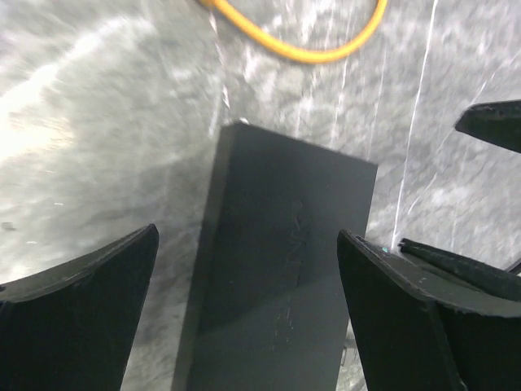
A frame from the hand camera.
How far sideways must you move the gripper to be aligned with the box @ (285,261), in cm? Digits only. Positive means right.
2.0

